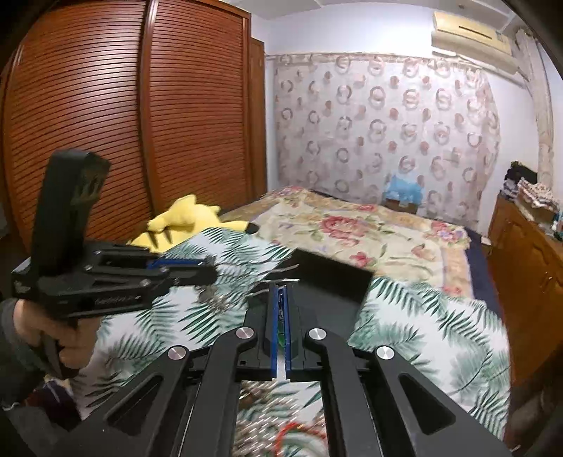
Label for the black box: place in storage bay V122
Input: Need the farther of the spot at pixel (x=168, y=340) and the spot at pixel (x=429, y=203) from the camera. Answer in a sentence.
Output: The spot at pixel (x=429, y=203) is further.
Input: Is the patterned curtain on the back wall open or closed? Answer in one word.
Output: Closed
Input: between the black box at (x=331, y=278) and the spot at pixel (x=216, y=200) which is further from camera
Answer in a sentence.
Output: I'd go with the spot at pixel (x=216, y=200).
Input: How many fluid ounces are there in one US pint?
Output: 16 fluid ounces
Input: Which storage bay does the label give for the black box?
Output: Bay V122
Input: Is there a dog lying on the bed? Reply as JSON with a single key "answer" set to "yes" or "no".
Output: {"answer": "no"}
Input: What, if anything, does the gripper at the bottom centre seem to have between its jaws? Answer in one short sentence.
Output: It seems to have a thin, upright blue object between its jaws.
